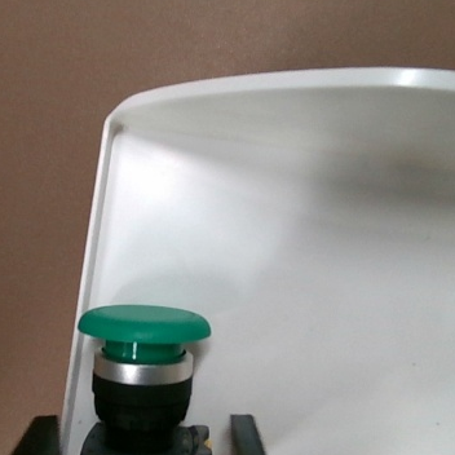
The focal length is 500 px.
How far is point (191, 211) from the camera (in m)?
0.166
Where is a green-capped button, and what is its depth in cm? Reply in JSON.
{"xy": [140, 332], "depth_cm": 13.3}
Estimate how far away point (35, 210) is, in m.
0.252
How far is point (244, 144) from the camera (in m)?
0.164
